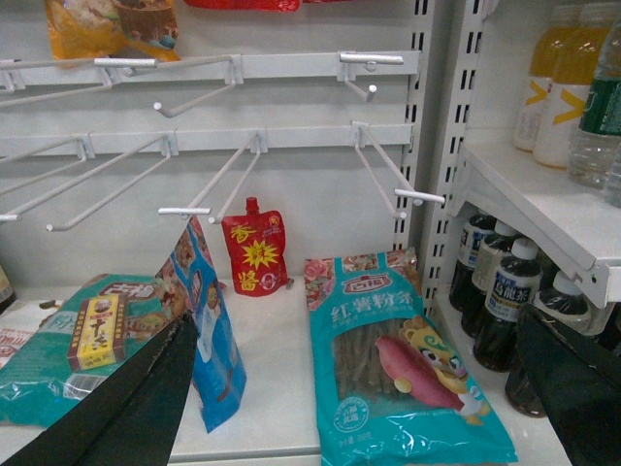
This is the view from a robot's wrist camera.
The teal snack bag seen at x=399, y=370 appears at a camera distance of 46.6 cm.
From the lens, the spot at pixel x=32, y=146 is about 56.7 cm away.
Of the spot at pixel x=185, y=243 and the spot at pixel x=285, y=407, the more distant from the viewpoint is the spot at pixel x=285, y=407.
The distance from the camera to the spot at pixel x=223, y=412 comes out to 44.9 cm.
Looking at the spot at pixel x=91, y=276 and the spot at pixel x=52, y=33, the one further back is the spot at pixel x=91, y=276.
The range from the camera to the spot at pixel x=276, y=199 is 65.1 cm.
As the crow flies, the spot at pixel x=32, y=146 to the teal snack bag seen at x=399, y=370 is 60.4 cm.
